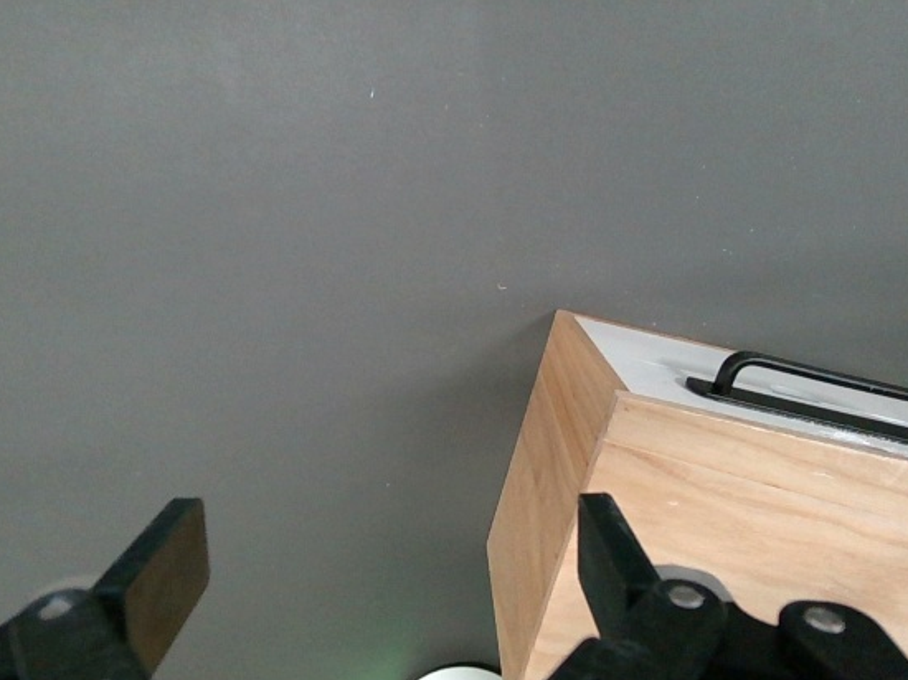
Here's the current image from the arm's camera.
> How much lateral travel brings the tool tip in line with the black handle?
right by 13.1in
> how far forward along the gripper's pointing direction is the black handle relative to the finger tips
10.7in
